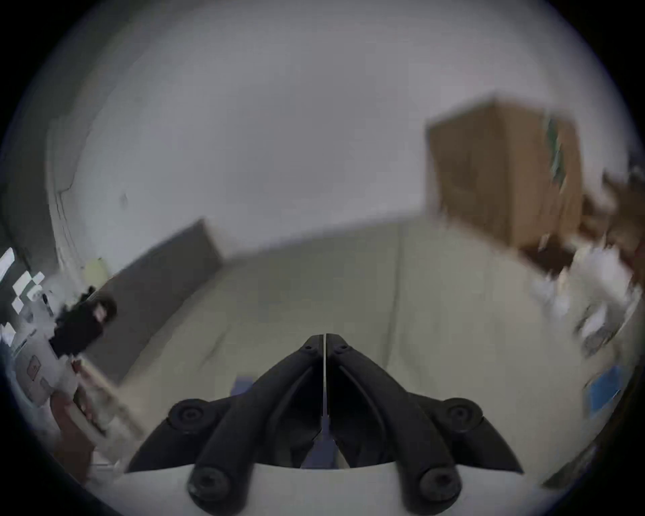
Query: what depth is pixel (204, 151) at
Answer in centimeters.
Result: about 96.4 cm
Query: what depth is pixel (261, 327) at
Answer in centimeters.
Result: about 49.6 cm
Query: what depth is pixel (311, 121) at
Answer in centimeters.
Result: about 83.3 cm
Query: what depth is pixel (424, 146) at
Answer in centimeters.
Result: about 80.4 cm
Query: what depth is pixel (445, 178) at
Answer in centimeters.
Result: about 80.8 cm
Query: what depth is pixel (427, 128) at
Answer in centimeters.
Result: about 74.9 cm
